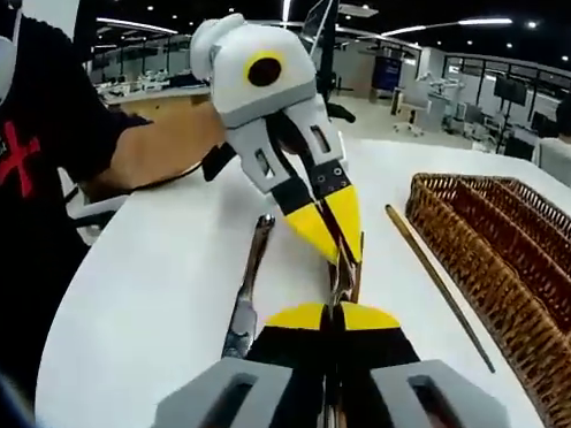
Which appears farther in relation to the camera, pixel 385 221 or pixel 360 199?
pixel 360 199

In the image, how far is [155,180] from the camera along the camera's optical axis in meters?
0.32

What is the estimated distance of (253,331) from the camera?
0.514 ft

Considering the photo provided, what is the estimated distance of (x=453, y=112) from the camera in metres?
4.05

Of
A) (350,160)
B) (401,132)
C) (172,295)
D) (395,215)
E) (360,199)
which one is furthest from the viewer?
(401,132)

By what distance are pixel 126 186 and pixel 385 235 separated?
1.215 ft

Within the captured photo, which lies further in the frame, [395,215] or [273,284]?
[395,215]

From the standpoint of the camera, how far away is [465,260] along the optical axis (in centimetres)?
16.9

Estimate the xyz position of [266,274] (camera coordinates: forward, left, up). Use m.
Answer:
(0.206, 0.017, -0.052)

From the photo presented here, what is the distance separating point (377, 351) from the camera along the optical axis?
0.07m

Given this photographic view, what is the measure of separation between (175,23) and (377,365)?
6.88m

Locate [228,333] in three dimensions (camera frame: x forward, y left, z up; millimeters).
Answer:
(155, 43, -84)

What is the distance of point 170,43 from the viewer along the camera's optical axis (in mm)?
4502

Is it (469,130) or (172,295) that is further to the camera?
(469,130)

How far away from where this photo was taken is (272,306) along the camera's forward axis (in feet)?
0.59

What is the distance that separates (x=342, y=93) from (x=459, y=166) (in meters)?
5.35

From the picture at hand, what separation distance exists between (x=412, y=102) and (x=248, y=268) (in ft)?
14.76

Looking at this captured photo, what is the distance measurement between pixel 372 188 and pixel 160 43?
22.310 feet

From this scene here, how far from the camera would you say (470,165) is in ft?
1.49

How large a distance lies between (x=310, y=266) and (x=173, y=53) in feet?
21.88

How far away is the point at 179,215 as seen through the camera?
0.27m

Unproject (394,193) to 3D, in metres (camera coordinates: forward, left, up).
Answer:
(0.326, -0.157, 0.028)

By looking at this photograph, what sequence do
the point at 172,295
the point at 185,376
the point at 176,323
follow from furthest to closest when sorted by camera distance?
the point at 172,295
the point at 176,323
the point at 185,376
